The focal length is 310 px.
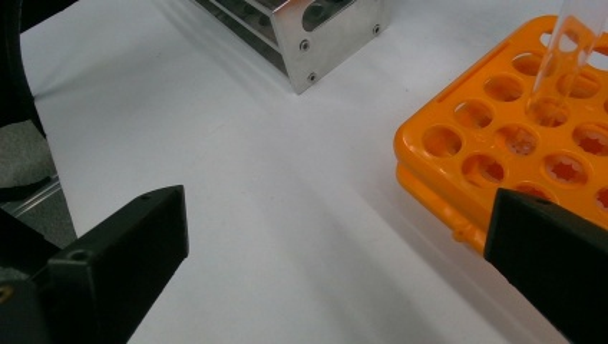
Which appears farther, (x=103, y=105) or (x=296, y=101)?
(x=103, y=105)

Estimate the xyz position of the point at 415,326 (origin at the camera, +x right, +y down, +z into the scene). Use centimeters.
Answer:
(5.7, 7.9, 15.8)

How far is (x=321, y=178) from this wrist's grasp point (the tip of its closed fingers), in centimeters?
9.8

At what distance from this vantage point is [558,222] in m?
0.066

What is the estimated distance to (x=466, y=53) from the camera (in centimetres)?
23.5

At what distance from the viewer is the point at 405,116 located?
219 millimetres

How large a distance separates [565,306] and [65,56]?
46.2 cm

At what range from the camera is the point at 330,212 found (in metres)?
0.197

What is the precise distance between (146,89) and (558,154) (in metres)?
0.313

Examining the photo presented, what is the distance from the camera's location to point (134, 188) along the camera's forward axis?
0.790 ft

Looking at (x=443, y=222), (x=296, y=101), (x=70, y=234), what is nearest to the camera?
(x=443, y=222)

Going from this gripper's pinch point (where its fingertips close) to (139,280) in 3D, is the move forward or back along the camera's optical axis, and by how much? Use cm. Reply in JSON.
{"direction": "back", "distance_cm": 4.3}

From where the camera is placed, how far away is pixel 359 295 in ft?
0.558

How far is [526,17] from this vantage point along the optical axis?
239 millimetres

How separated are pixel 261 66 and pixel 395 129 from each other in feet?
0.436

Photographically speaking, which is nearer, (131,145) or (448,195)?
(448,195)

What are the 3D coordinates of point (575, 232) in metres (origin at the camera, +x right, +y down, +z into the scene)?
(0.055, 0.012, 0.063)

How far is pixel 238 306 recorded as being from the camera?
182mm

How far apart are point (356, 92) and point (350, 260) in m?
0.127

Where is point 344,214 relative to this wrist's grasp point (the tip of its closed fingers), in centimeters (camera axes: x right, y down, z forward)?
(1.7, 2.0, 8.2)

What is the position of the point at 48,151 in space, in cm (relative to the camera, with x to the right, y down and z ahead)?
(-106.3, -8.6, 128.5)

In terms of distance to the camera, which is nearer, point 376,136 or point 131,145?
point 376,136

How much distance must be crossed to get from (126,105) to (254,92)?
0.127 meters

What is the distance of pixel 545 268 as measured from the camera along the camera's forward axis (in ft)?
0.227

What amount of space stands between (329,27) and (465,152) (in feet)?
0.446

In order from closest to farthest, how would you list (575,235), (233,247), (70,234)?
(575,235) < (233,247) < (70,234)

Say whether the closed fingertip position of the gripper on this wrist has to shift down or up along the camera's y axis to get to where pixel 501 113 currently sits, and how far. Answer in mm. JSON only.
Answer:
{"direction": "up", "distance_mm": 35}
